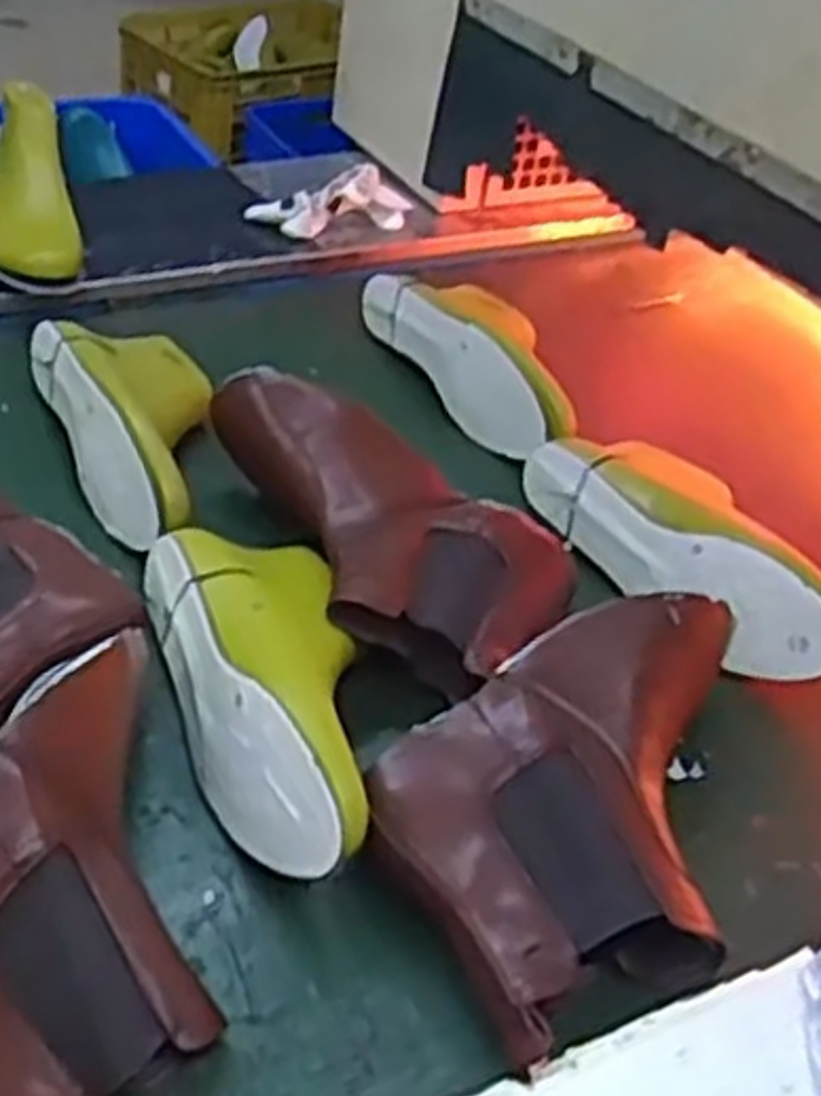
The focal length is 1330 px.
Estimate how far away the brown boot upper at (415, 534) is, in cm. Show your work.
Edges: (211, 400), (552, 626)
Physical size ≈ 27.3 cm
Size in the image = √((552 − 211)² + (626 − 400)²) = 409 px
Depth = focal length × physical size ÷ size in the image = 1330 × 27.3 ÷ 409 = 88.8 cm
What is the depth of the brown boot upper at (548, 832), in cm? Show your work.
Edges: (551, 627), (548, 1055)
Physical size ≈ 22.4 cm
Size in the image = √((551 − 548)² + (1055 − 627)²) = 428 px
Depth = focal length × physical size ÷ size in the image = 1330 × 22.4 ÷ 428 = 69.6 cm
